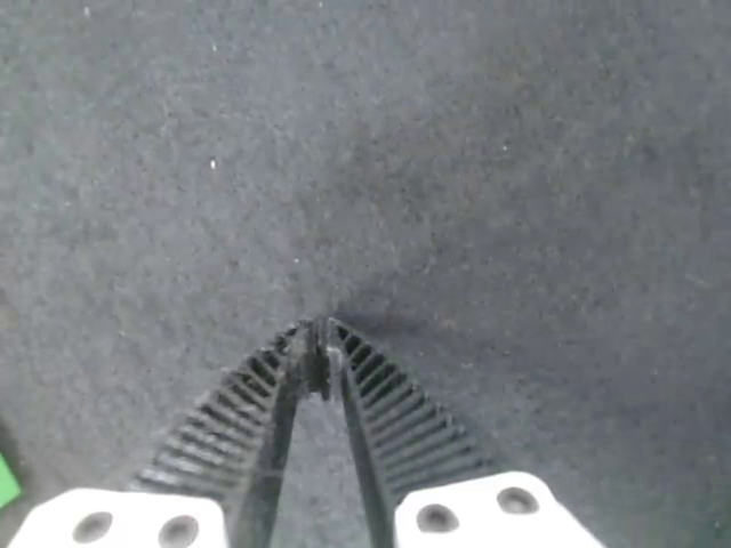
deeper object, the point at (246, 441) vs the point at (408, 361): The point at (408, 361).
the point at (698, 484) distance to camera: 5.0 inches.
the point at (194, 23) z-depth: 4.9 inches.
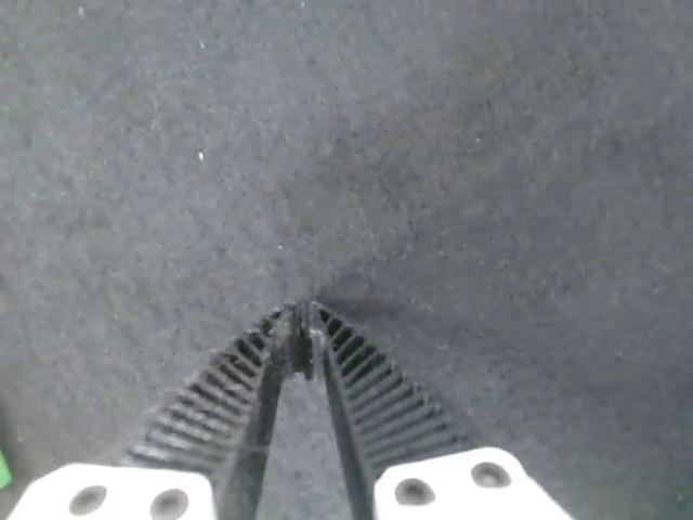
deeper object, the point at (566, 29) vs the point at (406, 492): The point at (566, 29).
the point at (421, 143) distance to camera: 4.8 inches.
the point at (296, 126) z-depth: 4.9 inches.
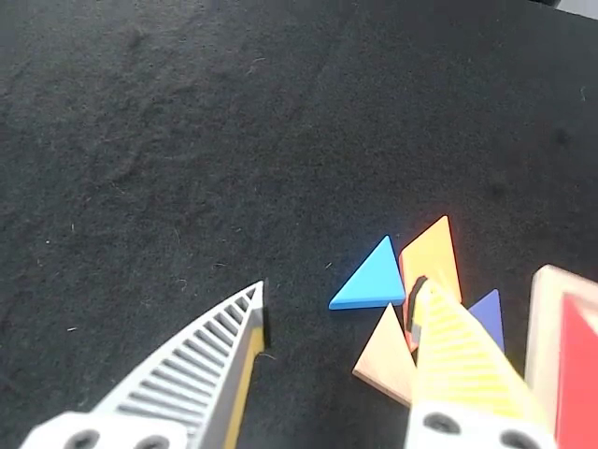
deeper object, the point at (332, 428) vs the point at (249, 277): The point at (249, 277).
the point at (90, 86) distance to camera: 10.0 inches.
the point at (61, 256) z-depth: 7.7 inches.
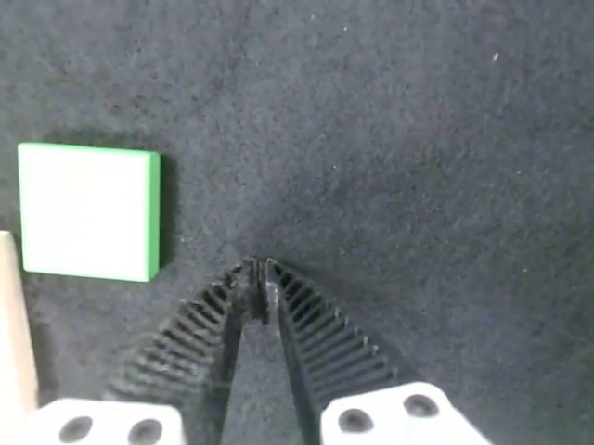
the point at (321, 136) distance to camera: 4.6 inches.
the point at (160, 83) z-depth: 4.6 inches.
